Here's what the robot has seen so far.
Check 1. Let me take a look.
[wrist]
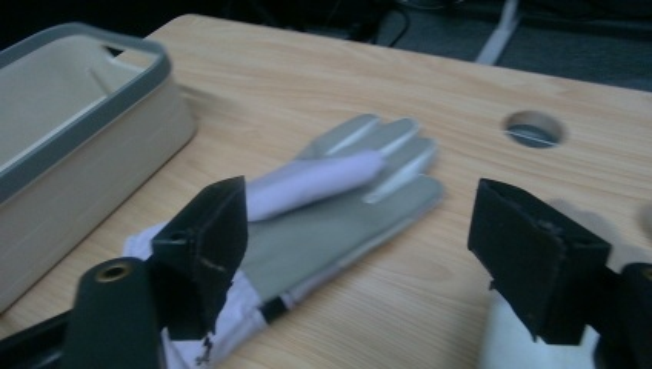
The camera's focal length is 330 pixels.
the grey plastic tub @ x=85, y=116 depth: 24 centimetres
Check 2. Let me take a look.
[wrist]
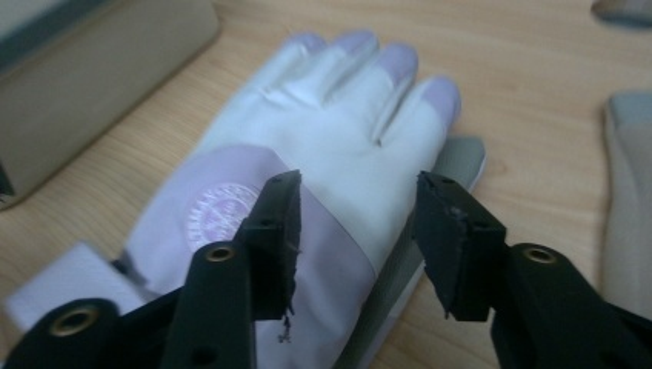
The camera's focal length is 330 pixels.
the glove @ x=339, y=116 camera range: 13 centimetres
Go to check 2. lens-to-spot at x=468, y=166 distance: 17 centimetres
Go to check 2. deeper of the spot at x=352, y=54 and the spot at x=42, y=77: The spot at x=42, y=77
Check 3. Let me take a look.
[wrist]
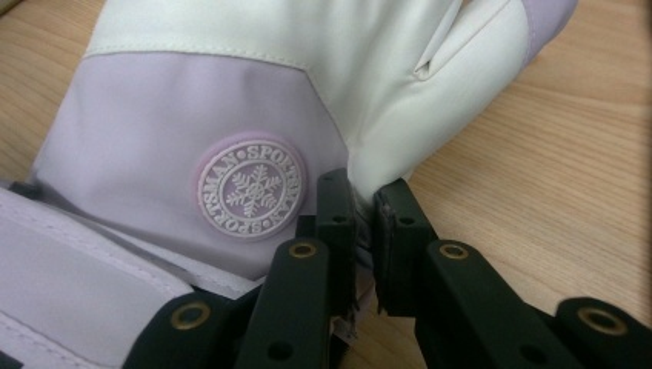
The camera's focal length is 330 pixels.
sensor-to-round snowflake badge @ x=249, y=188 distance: 9 centimetres
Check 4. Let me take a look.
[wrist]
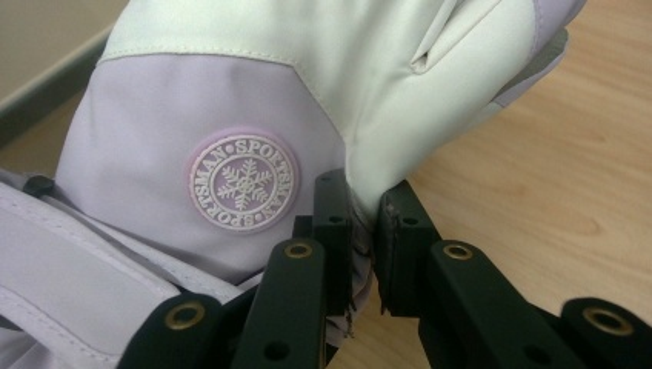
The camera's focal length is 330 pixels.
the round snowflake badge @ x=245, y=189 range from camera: 9 centimetres
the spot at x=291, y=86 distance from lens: 9 centimetres
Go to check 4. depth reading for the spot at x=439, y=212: 20 centimetres
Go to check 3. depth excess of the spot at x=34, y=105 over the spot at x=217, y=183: 8 centimetres
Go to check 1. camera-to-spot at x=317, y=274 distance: 21 centimetres
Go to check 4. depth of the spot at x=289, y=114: 9 centimetres
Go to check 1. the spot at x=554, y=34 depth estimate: 139 centimetres
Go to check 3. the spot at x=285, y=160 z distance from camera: 9 centimetres
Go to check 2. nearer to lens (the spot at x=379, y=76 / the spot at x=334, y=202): The spot at x=334, y=202
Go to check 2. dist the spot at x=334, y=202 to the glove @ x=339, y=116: 4 centimetres
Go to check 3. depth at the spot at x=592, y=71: 15 centimetres
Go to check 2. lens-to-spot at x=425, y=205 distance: 9 centimetres
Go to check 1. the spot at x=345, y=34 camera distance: 161 centimetres
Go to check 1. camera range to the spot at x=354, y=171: 23 centimetres
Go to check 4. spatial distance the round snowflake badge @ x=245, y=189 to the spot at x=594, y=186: 21 centimetres
